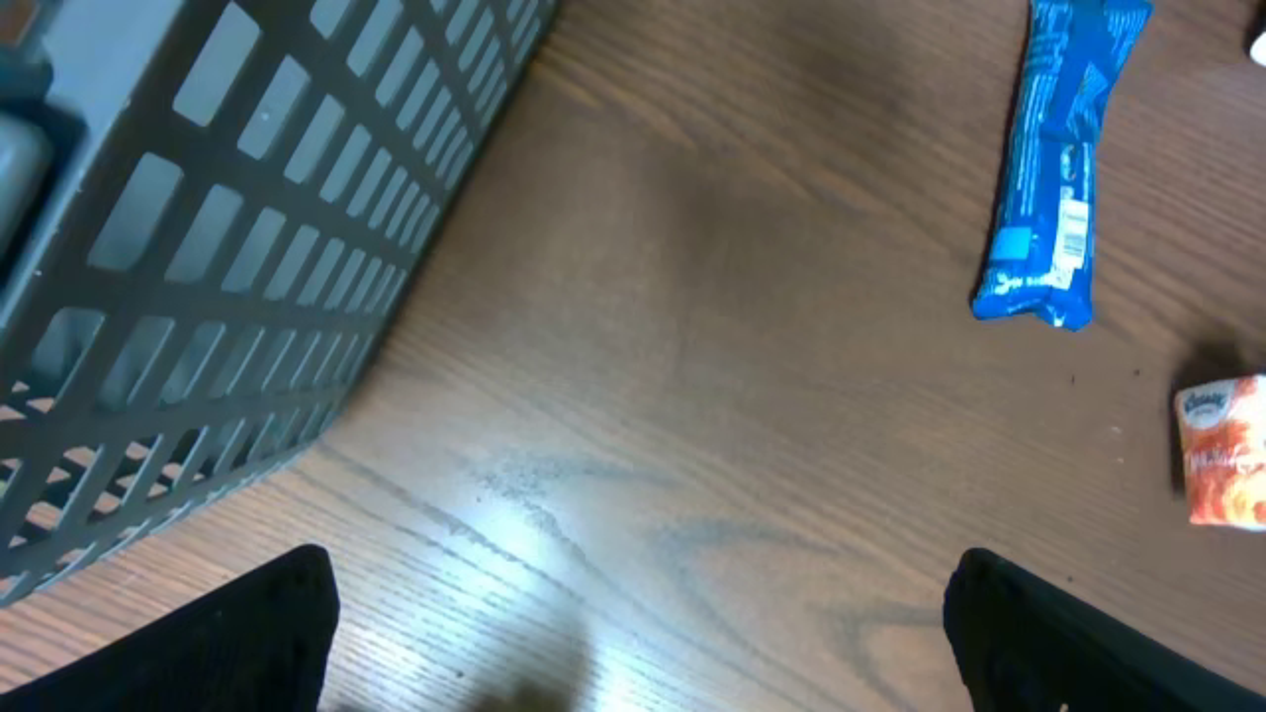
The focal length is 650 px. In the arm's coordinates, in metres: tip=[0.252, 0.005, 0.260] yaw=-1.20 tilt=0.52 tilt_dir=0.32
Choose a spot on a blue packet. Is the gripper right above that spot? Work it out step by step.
Blue packet: pixel (1083, 32)
Where the gripper would land: (619, 445)
Error right in the image ~ 0.256 m
Error up in the image ~ 0.233 m
Image right, in the arm's axes = (cos(yaw), sin(yaw)) = (cos(-1.20), sin(-1.20)) = (0.362, -0.932)
Image up, in the arm's axes = (-sin(yaw), cos(yaw)) = (0.932, 0.362)
Move = error right * image right + error up * image up = 0.256 * (0.362, -0.932) + 0.233 * (0.932, 0.362) = (0.310, -0.154) m
New position = tip + move = (0.252, 0.005) + (0.310, -0.154) = (0.562, -0.149) m
Length of the move = sqrt(0.310**2 + (-0.154)**2) = 0.346 m
Lined up (within 0.02 m)? 0.346 >= 0.02, so no
